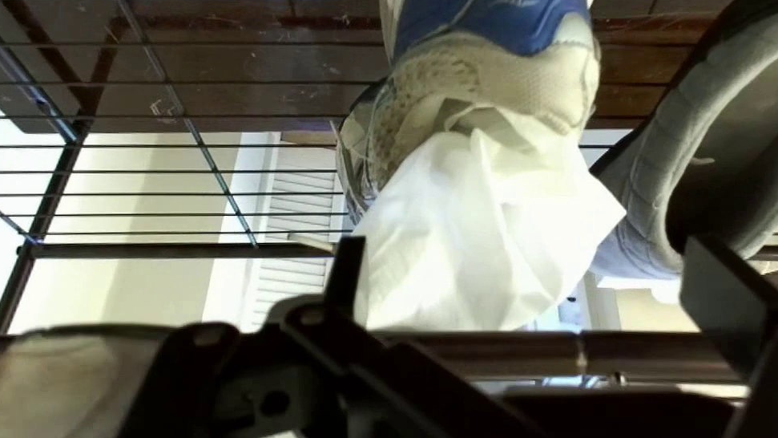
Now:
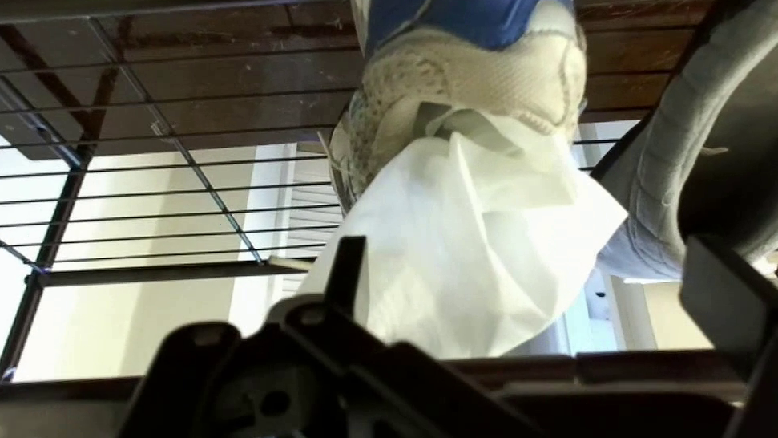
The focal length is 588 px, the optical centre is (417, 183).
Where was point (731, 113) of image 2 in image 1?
[720, 127]
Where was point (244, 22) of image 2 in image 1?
[254, 10]
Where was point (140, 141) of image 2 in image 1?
[136, 120]
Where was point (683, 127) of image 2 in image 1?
[676, 137]
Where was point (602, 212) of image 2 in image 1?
[606, 207]
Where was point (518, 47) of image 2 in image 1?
[545, 55]
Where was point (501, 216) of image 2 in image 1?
[514, 207]
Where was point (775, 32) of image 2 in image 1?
[767, 56]
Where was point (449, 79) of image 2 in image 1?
[481, 79]
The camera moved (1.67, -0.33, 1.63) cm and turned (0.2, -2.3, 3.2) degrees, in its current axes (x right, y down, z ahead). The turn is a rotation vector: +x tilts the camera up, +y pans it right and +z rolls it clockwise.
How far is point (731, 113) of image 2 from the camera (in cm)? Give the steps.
Same point in image 1: (720, 127)
Lens distortion: small
Corrected for the turn = (720, 127) rotated by (-0.2, 2.3, -3.2) degrees = (747, 110)
Parallax in x = 747 - 731 = 16 px
Pixels from centre = 747 - 417 = 330 px
Depth = (focal length * move right - pixels from centre * move ahead) / parallax = (588 * 1.67 - 330 * 1.63) / 16 = (981.96 - 537.9) / 16 = 444.06 / 16 = 27.8 cm
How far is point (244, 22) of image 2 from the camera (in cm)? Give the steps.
Same point in image 1: (254, 10)
Lens distortion: small
Corrected for the turn = (254, 10) rotated by (-0.2, 2.3, -3.2) degrees = (270, 23)
Parallax in x = 270 - 244 = 26 px
Pixels from centre = 270 - 417 = -147 px
Depth = (focal length * move right - pixels from centre * move ahead) / parallax = (588 * 1.67 - (-147) * 1.63) / 26 = (981.96 - (-239.61)) / 26 = 1221.57 / 26 = 47.0 cm
